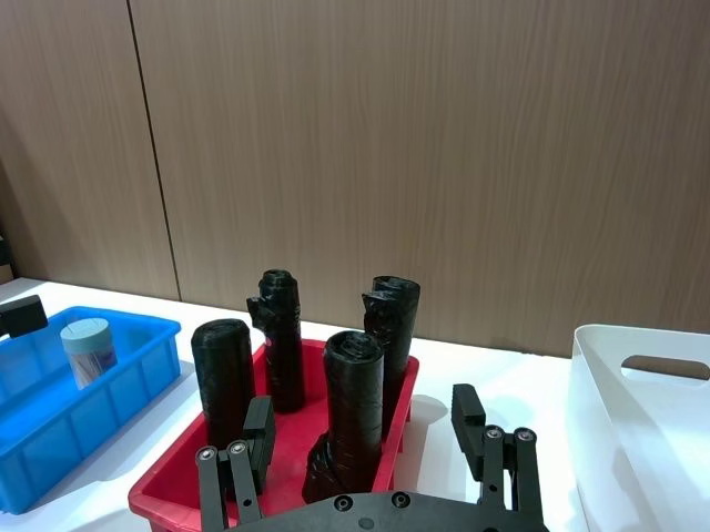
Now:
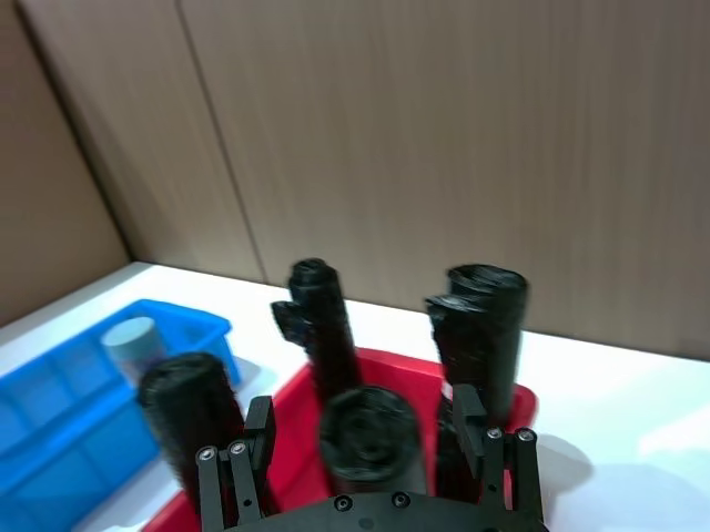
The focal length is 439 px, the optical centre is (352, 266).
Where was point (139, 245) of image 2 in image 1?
[29, 261]
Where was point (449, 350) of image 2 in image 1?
[373, 326]
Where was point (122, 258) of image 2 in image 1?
[8, 273]
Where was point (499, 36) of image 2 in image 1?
[396, 137]
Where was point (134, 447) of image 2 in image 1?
[103, 422]
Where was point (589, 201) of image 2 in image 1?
[444, 246]
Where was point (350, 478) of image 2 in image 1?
[354, 363]
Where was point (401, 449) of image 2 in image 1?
[375, 352]
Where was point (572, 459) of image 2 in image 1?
[435, 406]
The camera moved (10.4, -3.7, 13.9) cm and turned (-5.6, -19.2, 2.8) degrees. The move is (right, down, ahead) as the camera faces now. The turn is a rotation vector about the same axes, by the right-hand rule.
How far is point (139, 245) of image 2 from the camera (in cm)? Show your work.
In image 1: (29, 261)
Lens distortion: small
Corrected for the turn = (29, 261) rotated by (5.6, 19.2, -2.8) degrees = (215, 232)
Shift in x = 215 − 139 = 76 px
Pixels from centre = 215 − 352 = -137 px
Depth = (focal length × move right − pixels from centre × move ahead) ÷ shift = (439 × 10.4 − (-137) × 13.9) ÷ 76 = (4565.6 − (-1904.3)) ÷ 76 = 6469.9 ÷ 76 = 85.1 cm
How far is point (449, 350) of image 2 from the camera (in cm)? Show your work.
In image 1: (373, 326)
Lens distortion: small
Corrected for the turn = (373, 326) rotated by (5.6, 19.2, -2.8) degrees = (530, 280)
Shift in x = 530 − 449 = 81 px
Pixels from centre = 530 − 352 = 178 px
Depth = (focal length × move right − pixels from centre × move ahead) ÷ shift = (439 × 10.4 − 178 × 13.9) ÷ 81 = (4565.6 − 2474.2) ÷ 81 = 2091.4 ÷ 81 = 25.8 cm
